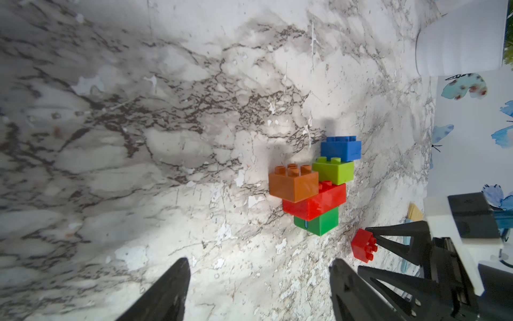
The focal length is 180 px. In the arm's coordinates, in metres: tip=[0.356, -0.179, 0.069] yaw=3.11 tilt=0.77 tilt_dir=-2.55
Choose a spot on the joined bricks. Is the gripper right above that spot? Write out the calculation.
Joined bricks: pixel (313, 200)
Spot straight below the gripper: (213, 230)
Gap right in the picture ≈ 0.076 m
Gap up in the picture ≈ 0.017 m
Picture right, in the arm's axes = (cos(yaw), sin(yaw)) = (cos(3.11), sin(3.11)) = (-1.000, 0.032)
Picture up, in the arm's axes = (-sin(yaw), cos(yaw)) = (-0.032, -1.000)
Move = gap right * picture right + gap up * picture up = 0.076 * (-1.000, 0.032) + 0.017 * (-0.032, -1.000) = (-0.077, -0.015) m
Goal = tip + move = (0.356, -0.179) + (-0.077, -0.015) = (0.279, -0.194) m
Length of the move = sqrt((-0.077)^2 + (-0.015)^2) = 0.078 m
Lined up (within 0.02 m)? 0.078 >= 0.02, so no
